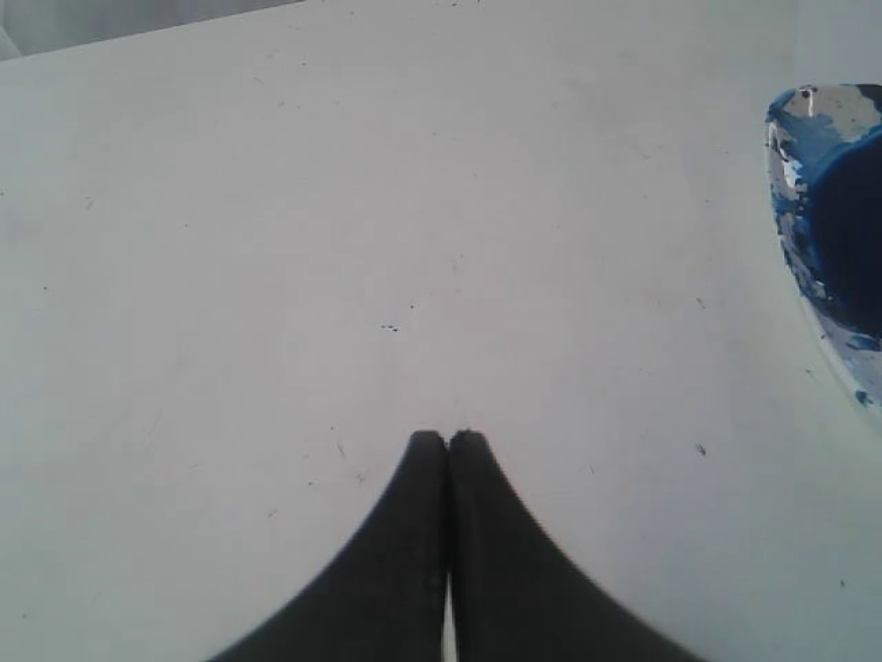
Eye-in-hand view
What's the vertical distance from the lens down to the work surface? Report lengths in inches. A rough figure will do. 9
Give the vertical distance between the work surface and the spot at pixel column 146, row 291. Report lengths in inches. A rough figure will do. 0
